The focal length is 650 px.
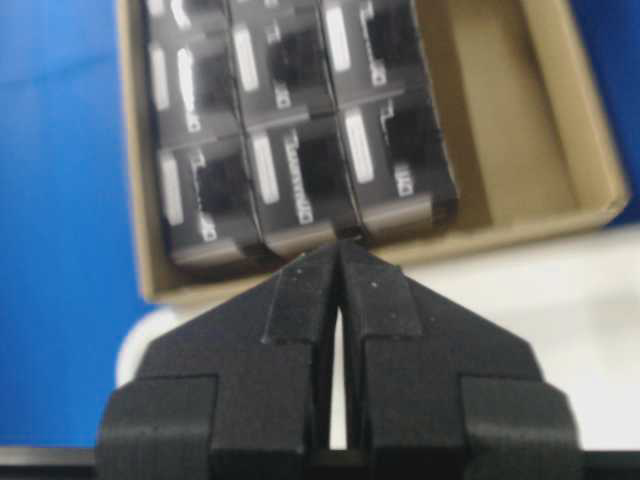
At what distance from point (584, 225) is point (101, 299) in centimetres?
26.6

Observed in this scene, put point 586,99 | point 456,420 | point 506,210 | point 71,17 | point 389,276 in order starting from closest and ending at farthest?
1. point 456,420
2. point 389,276
3. point 586,99
4. point 506,210
5. point 71,17

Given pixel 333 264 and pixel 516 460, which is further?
pixel 333 264

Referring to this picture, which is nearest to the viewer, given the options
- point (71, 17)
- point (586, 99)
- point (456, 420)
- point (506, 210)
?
point (456, 420)

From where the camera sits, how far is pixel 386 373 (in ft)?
0.277

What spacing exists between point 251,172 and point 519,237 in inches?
5.20

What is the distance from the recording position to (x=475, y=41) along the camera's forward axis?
0.372 meters

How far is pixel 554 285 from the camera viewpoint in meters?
0.302

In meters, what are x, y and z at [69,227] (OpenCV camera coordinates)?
(-0.151, -0.013, 0.398)

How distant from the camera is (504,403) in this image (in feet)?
0.256

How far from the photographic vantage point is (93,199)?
0.399m

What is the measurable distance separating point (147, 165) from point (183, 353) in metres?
0.258

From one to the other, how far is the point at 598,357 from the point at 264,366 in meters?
0.259

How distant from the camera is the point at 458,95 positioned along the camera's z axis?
1.203 ft

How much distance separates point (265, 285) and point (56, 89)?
361mm

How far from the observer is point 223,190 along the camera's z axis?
1.067ft

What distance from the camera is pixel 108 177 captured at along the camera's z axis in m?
0.400

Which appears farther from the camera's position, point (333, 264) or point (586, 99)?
point (586, 99)

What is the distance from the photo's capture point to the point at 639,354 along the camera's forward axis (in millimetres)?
297

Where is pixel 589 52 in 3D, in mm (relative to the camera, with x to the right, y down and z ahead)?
(149, -107, 353)

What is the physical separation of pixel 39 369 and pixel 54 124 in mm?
155

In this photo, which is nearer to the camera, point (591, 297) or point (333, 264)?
point (333, 264)

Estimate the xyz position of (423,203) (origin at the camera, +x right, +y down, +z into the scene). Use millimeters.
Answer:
(50, -21, 305)
